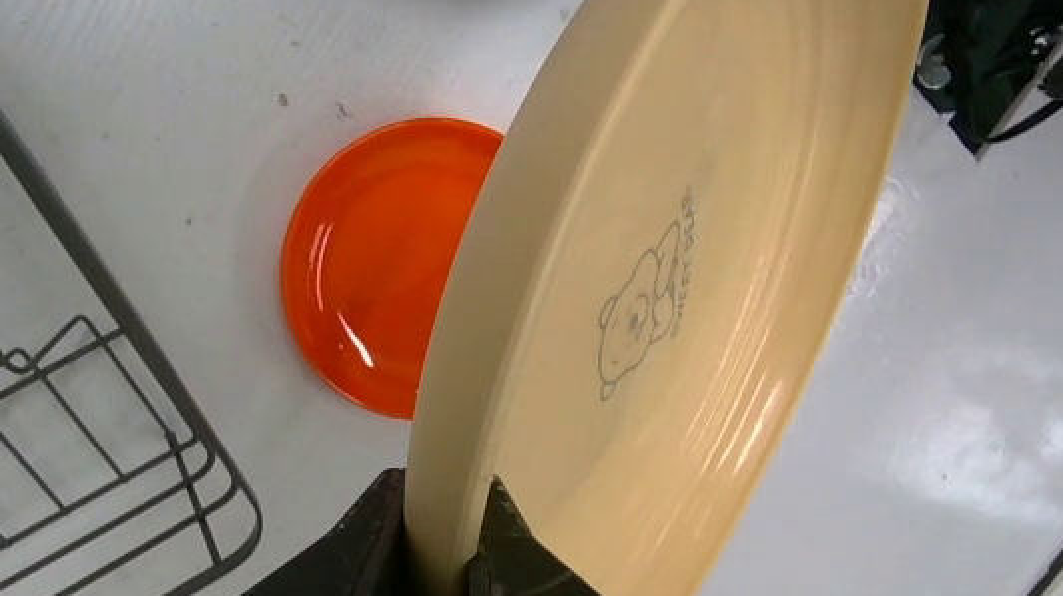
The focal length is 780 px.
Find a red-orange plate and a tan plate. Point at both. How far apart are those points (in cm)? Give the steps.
Red-orange plate: pixel (379, 218), depth ≈ 38.1 cm
Tan plate: pixel (673, 214), depth ≈ 17.3 cm
Offset across the image ≈ 10.1 cm
Depth offset = 38.1 - 17.3 = 20.8 cm
Distance = √(offset across the image² + depth offset²) = √(10.1² + 20.8²) = 23.1 cm
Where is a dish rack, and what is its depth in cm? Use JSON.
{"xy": [34, 473], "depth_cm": 37.1}
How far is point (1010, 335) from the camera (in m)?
0.556
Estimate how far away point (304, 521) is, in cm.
42.8
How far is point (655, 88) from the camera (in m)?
0.144
